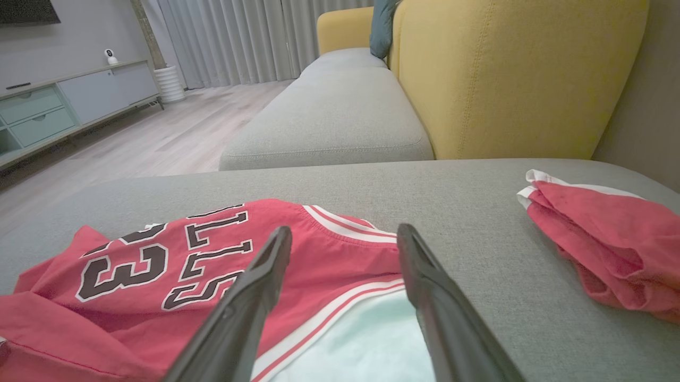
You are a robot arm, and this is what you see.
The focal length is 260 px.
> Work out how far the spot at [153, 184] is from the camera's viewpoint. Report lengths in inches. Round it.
about 19 inches
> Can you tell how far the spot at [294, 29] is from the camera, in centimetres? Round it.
about 325 centimetres
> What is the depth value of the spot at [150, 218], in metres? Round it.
about 0.37 metres
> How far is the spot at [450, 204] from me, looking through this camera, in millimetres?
about 331 millimetres
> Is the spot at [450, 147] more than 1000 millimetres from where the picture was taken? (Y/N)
N
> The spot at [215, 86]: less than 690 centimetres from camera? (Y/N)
Y
